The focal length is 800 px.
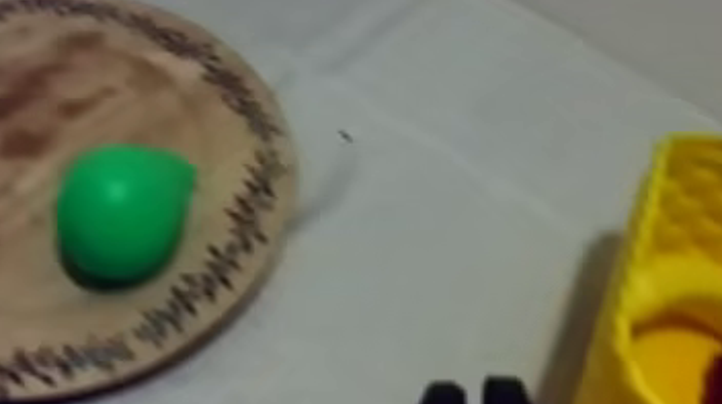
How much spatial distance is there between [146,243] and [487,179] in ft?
0.75

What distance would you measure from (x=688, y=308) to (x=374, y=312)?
0.18 metres

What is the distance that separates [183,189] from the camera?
0.39 m

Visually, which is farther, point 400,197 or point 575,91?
point 575,91

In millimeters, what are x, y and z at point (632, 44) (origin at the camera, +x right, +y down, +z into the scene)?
(223, -133, 627)

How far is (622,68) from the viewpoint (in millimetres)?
627

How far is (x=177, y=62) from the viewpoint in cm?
49.4

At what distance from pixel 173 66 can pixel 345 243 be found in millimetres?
164

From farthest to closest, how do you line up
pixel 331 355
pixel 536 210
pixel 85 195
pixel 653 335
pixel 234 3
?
pixel 234 3, pixel 536 210, pixel 653 335, pixel 331 355, pixel 85 195

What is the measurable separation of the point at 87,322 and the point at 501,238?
24.2 centimetres

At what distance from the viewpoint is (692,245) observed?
45.4 cm

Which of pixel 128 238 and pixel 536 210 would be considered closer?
pixel 128 238

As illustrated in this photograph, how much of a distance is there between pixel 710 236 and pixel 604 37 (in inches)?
9.61

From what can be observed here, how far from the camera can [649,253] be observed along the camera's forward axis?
1.429 ft

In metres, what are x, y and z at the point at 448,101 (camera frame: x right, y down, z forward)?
(0.059, -0.069, 0.542)

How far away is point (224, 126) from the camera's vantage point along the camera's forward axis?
1.525ft

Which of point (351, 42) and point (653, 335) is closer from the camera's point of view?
point (653, 335)

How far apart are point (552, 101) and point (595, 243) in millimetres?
133

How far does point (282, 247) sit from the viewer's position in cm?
42.8

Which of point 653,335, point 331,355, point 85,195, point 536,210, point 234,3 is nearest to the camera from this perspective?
point 85,195

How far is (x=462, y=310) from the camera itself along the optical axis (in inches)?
16.75

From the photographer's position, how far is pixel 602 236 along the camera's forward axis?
489 millimetres

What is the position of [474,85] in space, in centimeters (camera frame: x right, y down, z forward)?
(8.0, -8.4, 56.2)
